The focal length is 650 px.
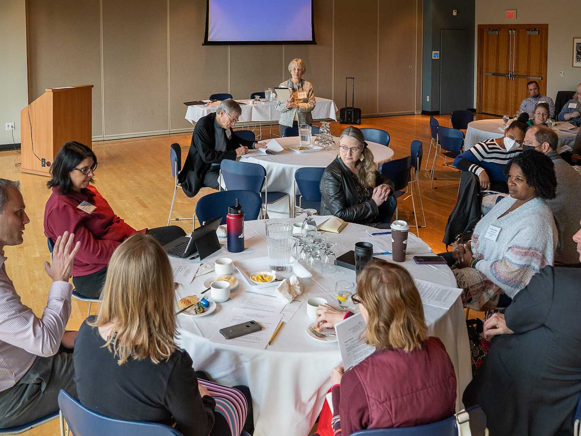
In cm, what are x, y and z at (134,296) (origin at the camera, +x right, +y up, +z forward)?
(-49, -25, 208)

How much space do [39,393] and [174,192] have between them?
4854 mm

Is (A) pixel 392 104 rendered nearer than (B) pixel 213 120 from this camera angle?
No

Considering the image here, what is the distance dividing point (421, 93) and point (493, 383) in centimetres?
1421

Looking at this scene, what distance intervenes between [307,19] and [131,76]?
13.4 ft

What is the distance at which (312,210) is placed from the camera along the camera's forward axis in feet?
13.0

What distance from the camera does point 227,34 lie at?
13359 millimetres

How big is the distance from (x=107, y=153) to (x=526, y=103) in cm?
710

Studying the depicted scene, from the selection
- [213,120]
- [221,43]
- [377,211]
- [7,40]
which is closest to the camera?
[377,211]

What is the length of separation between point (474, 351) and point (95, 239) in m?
2.30

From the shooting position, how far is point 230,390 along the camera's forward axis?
102 inches

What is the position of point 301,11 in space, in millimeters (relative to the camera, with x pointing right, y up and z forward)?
(239, 4430, 13985)

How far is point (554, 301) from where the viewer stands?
2.46 metres

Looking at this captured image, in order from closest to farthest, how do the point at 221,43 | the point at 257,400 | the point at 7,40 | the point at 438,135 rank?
the point at 257,400
the point at 438,135
the point at 7,40
the point at 221,43

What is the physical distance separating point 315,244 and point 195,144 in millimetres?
3330

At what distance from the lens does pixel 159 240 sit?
3873 millimetres

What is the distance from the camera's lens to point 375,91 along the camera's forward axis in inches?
612

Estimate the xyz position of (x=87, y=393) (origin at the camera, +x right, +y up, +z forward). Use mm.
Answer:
(-650, -562, 2091)

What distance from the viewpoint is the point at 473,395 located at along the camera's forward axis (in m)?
2.85

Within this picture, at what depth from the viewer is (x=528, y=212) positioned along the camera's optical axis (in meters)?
3.43

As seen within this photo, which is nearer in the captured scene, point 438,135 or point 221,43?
point 438,135

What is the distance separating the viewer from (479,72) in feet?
52.6
